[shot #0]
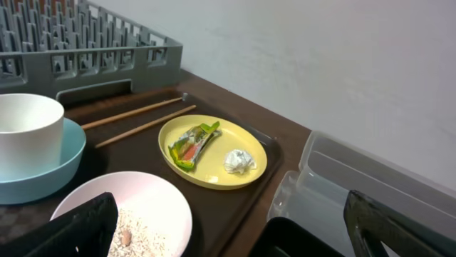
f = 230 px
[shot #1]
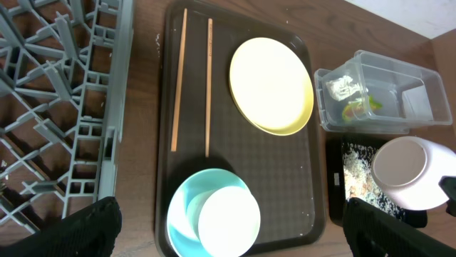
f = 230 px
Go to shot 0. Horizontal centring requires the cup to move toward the right.
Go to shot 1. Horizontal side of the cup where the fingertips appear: left
